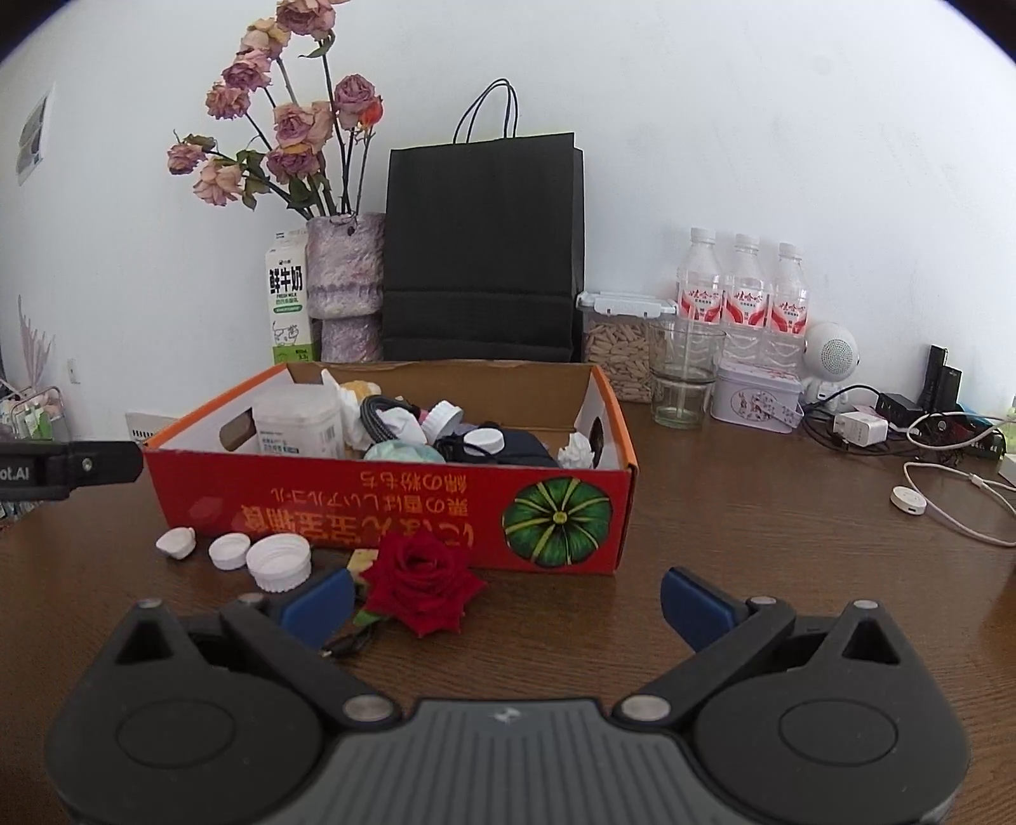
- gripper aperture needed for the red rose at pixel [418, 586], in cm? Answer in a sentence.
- The true width of the red rose at pixel [418, 586] is 5.2 cm.
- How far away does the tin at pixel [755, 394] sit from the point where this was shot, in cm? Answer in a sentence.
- The z-distance from the camera to the tin at pixel [755, 394] is 49.2 cm.
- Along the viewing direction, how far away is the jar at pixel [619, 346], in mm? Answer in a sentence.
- The distance from the camera to the jar at pixel [619, 346] is 544 mm.
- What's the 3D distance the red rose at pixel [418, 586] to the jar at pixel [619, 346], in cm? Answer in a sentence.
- Taking depth into account, the red rose at pixel [418, 586] and the jar at pixel [619, 346] are 41.7 cm apart.
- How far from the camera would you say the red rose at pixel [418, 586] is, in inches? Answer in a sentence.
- The red rose at pixel [418, 586] lies at roughly 8.6 in from the camera.
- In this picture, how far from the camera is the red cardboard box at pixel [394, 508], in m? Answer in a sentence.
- Along the camera's viewing axis, the red cardboard box at pixel [394, 508] is 0.259 m out.
